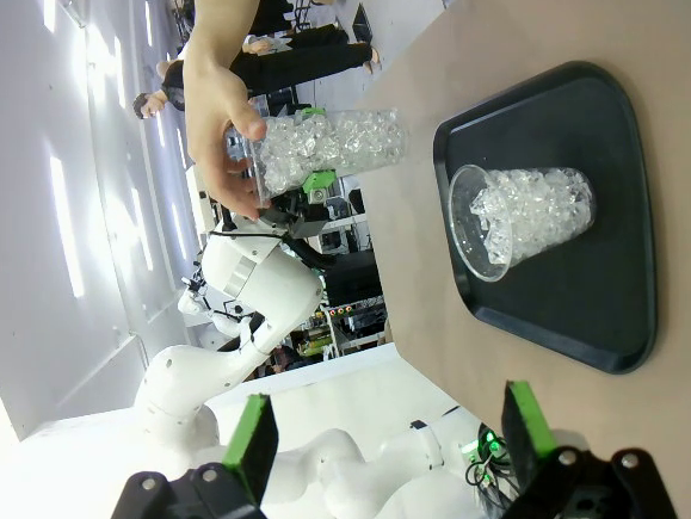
Q: In this image, is the spot at <255, 436> over 50 mm away from the camera?
A: Yep
Q: In this image, is the spot at <177, 177> over 3000 mm away from the camera?
A: Yep
Q: In this image, is the spot at <543, 107> over 600 mm away from the camera?
A: Nope
Q: In this image, is the spot at <671, 280> over 560 mm away from the camera?
A: Nope
Q: In this image, is the spot at <18, 279> over 1500 mm away from the camera?
A: Yep
Q: In this image, is the spot at <193, 495> over 160 mm away from the camera?
A: Nope
Q: Depth of the spot at <581, 354> from the viewer?
A: 404 mm
Q: What's the spatial distance between the spot at <18, 279> and the spot at <177, 177>?
A: 3207 mm
